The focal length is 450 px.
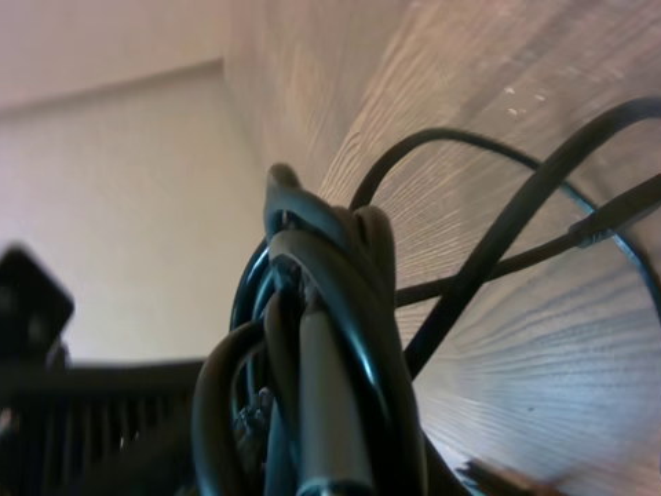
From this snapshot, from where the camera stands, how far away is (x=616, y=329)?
0.219 meters

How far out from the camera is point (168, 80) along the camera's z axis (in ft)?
2.983

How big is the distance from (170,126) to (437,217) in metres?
0.722

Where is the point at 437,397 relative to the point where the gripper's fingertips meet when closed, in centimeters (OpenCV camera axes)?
(11.5, 13.0, 39.4)

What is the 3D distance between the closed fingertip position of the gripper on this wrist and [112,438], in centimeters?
7.7

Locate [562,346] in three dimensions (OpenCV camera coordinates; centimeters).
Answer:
(14.0, 5.9, 26.3)

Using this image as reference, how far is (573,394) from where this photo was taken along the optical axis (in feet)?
0.882

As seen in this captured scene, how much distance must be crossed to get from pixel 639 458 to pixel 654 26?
218 mm

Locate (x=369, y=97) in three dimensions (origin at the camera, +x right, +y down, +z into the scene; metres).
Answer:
(0.033, -0.126, 0.373)

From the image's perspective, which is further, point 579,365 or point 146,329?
point 146,329

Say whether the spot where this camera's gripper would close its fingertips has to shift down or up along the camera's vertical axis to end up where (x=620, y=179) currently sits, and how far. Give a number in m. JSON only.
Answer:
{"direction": "up", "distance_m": 0.064}

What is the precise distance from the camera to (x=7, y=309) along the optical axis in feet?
0.553

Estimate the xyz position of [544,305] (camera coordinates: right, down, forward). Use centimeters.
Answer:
(12.9, 3.4, 26.4)

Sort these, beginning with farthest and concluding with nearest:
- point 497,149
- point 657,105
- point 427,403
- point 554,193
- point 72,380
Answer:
point 427,403
point 497,149
point 554,193
point 657,105
point 72,380

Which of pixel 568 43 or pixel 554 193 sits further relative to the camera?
pixel 554 193

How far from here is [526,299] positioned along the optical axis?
0.277 m

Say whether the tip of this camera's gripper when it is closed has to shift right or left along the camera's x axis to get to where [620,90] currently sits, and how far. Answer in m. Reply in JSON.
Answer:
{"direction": "right", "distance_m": 0.113}

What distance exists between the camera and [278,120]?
662 millimetres

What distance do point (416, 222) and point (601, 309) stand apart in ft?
0.580

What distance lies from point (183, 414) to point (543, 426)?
0.921 ft

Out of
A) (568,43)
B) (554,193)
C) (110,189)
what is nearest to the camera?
(568,43)

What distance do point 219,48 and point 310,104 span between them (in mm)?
461

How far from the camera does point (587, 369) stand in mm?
251

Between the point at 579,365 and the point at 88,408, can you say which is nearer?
the point at 88,408

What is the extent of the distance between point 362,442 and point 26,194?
0.943 metres

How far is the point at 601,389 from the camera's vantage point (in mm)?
246

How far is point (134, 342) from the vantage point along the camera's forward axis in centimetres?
81.9
